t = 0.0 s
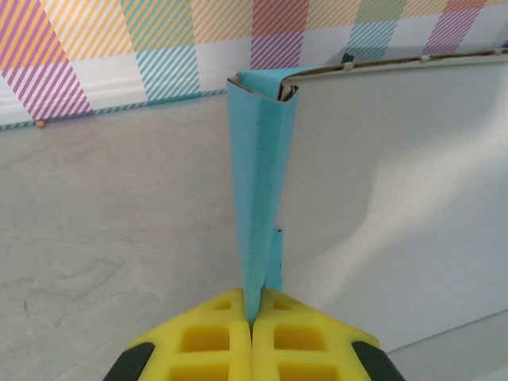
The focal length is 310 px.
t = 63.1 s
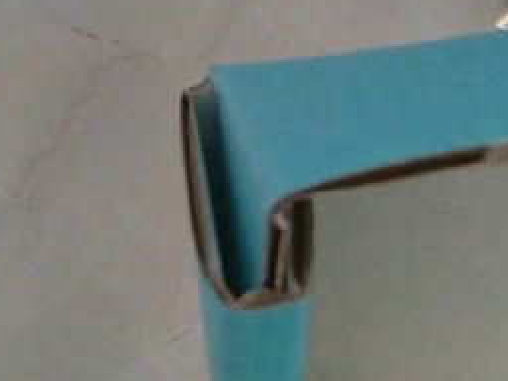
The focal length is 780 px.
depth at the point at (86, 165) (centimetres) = 27.7
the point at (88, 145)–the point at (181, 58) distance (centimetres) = 4.9
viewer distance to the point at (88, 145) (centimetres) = 27.9
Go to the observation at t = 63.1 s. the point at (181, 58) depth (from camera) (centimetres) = 29.5
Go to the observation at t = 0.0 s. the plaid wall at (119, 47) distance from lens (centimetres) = 43.0
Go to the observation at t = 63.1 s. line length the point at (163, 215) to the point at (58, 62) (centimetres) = 6.7
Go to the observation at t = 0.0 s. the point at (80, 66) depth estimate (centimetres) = 43.6
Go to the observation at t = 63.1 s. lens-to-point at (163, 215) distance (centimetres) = 28.0
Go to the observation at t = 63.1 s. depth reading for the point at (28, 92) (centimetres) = 27.8
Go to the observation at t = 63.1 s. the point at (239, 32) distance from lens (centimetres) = 30.3
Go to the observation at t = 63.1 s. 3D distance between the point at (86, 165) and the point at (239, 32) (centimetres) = 7.9
